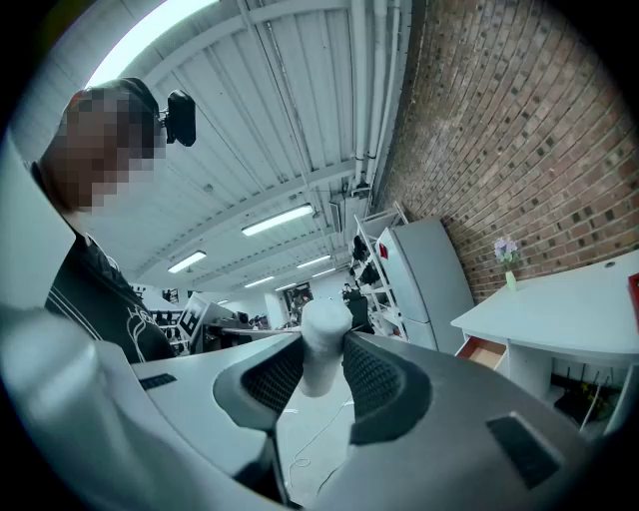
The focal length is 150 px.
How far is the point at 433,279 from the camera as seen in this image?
3.679 feet

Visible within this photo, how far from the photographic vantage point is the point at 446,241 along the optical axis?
118.4 cm

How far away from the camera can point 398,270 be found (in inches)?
51.70

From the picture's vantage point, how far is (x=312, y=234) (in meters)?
4.09

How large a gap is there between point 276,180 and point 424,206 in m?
2.12

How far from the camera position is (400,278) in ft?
4.33

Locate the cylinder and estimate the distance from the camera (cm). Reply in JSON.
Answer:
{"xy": [324, 339], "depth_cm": 9.4}

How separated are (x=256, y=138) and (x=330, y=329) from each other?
2.17 m

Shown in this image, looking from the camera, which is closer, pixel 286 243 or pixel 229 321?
pixel 229 321

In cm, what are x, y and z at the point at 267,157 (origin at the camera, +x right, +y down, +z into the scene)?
(-74.4, -137.8, 173.4)

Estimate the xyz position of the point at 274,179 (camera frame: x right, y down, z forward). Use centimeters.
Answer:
(-74.5, -123.9, 210.7)

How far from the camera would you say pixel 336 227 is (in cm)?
358.0

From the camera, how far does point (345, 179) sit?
256.4 cm

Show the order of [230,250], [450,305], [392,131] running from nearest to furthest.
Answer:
1. [450,305]
2. [392,131]
3. [230,250]

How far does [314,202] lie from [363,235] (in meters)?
1.49

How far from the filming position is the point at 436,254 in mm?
1170

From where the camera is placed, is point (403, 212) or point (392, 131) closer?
point (392, 131)

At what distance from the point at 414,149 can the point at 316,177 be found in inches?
56.45
